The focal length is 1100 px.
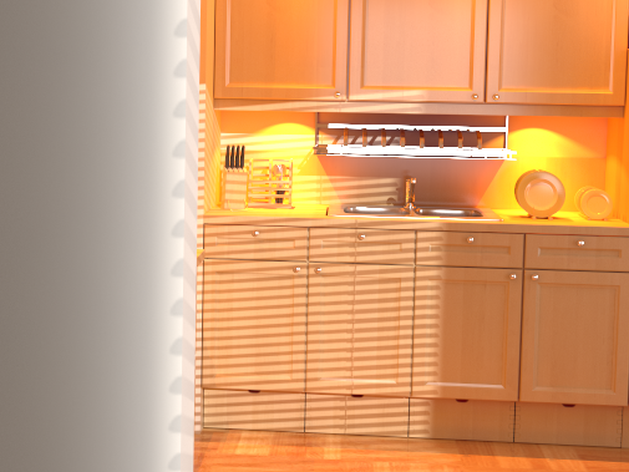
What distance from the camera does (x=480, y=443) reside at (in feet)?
15.9

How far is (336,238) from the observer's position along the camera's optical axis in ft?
15.4

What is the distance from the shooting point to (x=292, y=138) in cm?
525

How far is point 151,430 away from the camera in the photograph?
45.6 inches

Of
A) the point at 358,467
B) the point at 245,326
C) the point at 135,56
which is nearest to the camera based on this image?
the point at 135,56

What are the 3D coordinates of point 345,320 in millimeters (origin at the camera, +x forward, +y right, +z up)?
(4755, 130, -359)

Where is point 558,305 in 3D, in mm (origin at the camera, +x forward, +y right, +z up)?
(4719, 1015, -288)

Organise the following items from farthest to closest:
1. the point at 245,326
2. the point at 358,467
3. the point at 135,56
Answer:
1. the point at 245,326
2. the point at 358,467
3. the point at 135,56

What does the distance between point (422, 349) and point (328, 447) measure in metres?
0.57

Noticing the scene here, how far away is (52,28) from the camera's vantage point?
3.64 feet

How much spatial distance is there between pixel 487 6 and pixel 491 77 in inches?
12.3

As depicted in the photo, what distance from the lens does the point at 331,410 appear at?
16.0ft

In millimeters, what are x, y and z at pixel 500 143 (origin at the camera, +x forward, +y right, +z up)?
(5227, 866, 434)

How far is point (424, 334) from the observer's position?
474 centimetres

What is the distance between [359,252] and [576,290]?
35.9 inches

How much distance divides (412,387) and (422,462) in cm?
34

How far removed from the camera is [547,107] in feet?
16.1

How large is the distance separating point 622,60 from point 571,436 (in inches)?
64.2

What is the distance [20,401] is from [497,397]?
3.80 metres

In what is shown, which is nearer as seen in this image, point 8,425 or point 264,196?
point 8,425

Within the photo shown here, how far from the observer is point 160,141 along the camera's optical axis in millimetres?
1121

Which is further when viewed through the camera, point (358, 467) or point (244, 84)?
point (244, 84)

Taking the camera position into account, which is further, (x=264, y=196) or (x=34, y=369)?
(x=264, y=196)
